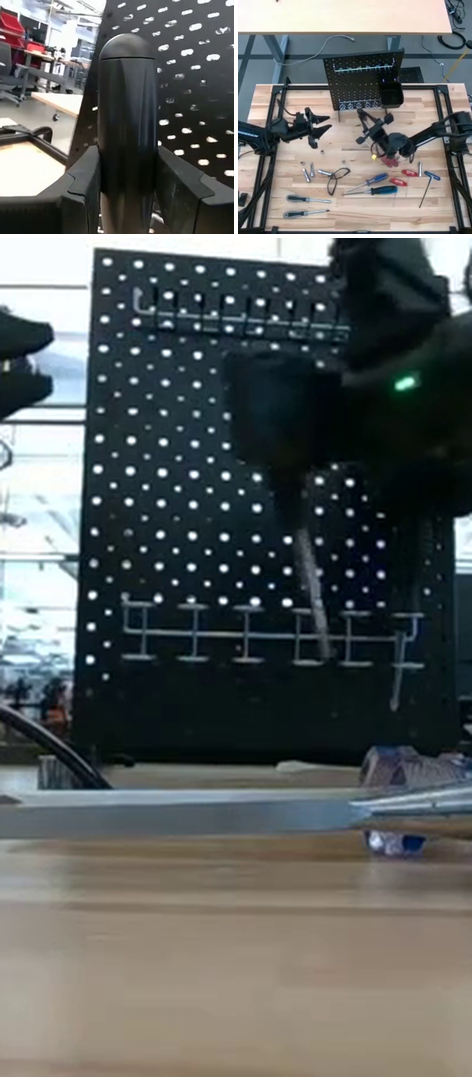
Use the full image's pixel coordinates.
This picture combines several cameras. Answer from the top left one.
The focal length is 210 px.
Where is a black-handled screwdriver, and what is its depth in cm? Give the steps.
Location: (127, 123)
Edges: (97, 133), (156, 133)
Size in pixels = 156 − 97 = 59 px
True size ≈ 2.7 cm
Distance = focal length × true size ÷ size in pixels = 210 × 2.7 ÷ 59 = 9.6 cm
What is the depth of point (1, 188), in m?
0.378
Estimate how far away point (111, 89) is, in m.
0.089
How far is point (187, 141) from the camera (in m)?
0.222
